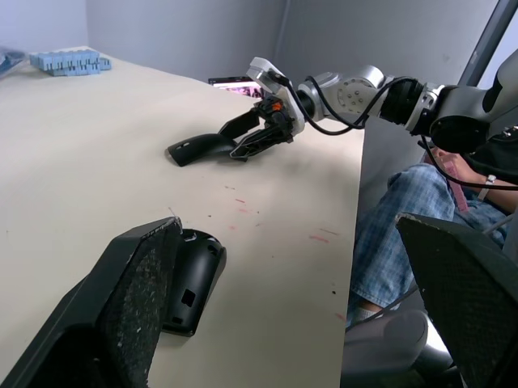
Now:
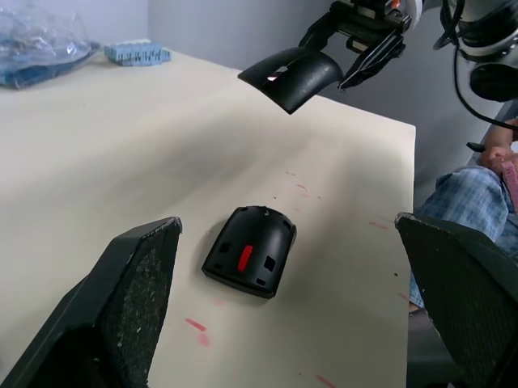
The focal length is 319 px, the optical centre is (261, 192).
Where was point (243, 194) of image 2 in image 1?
[175, 214]
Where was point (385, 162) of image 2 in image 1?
[330, 169]
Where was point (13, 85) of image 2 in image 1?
out of view
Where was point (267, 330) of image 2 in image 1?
[188, 374]
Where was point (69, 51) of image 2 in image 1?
out of view
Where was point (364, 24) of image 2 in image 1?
moved
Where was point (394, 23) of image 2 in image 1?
moved
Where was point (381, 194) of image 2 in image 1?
[324, 203]
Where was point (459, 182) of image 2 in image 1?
[408, 180]
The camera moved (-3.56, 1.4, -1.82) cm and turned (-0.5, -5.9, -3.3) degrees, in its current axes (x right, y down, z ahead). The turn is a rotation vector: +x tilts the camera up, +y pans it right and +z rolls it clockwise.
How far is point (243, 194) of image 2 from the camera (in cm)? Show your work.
In image 1: (175, 214)
Lens distortion: small
Corrected for the turn = (175, 214) rotated by (0.5, 5.9, 3.3) degrees = (208, 207)
Disparity in x = 208 - 243 = -35 px
Pixels from centre = 208 - 261 = -53 px
Depth = (focal length * move right - pixels from centre * move ahead) / disparity = (319 * (-3.56) - (-53) * (-1.82)) / (-35) = (-1135.64 - 96.46) / (-35) = -1232.1 / (-35) = 35.2 cm
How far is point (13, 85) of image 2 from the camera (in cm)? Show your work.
In image 1: out of view, so can't triangulate
Depth ≈ 50.9 cm
